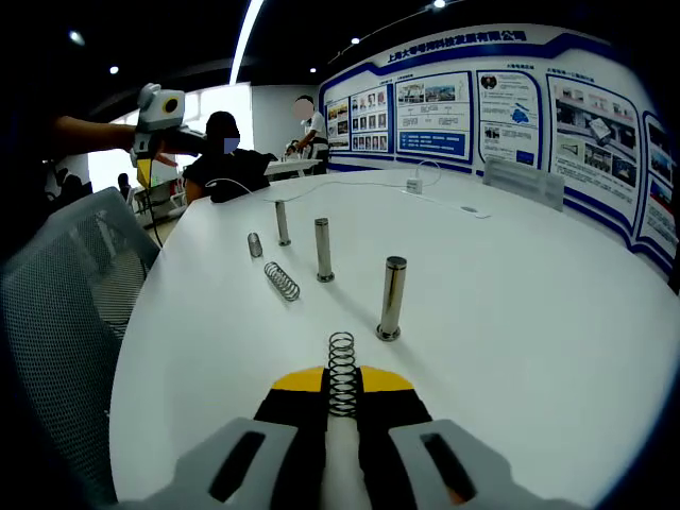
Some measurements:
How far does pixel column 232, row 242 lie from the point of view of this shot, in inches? 11.8 in.
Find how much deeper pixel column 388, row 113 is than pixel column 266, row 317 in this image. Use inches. 95.2 in.
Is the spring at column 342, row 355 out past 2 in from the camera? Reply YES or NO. YES.
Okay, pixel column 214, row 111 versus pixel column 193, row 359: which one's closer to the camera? Pixel column 193, row 359.
